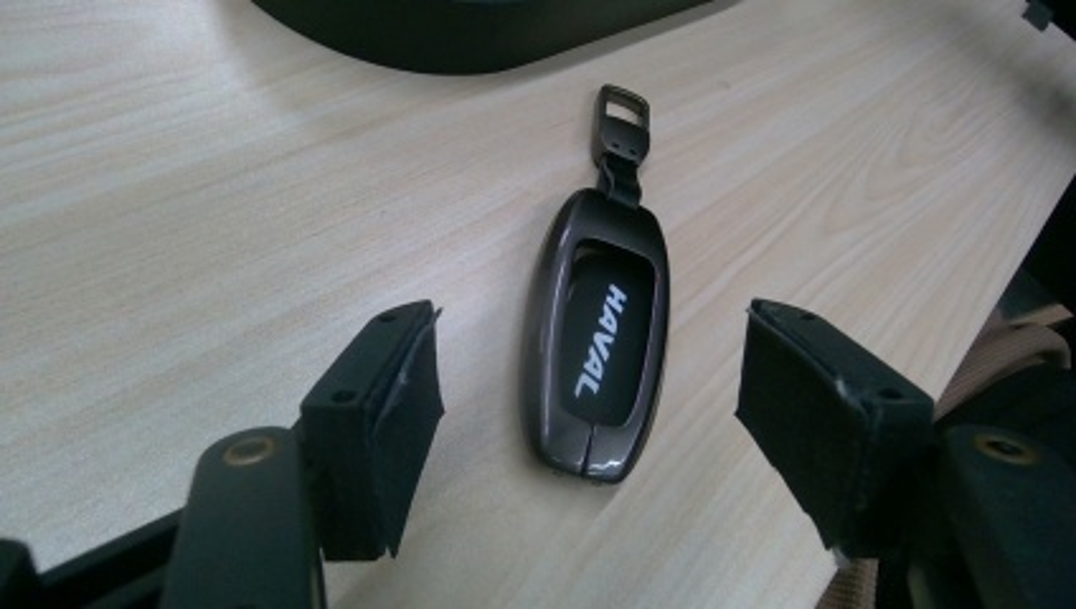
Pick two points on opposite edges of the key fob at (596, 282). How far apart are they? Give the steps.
True size ≈ 3.9 cm
Edge pixels: (537, 274), (668, 293)
Apparent size = √((668 − 537)² + (293 − 274)²) = 132 px
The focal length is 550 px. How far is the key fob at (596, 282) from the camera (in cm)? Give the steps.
Depth = focal length × true size / apparent size = 550 × 3.9 / 132 = 16.2 cm
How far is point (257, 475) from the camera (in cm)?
6.3
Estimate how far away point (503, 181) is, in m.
0.182
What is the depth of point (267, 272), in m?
0.143
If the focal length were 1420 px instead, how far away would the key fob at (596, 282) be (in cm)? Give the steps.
Depth = focal length × true size / apparent size = 1420 × 3.9 / 132 = 42.0 cm
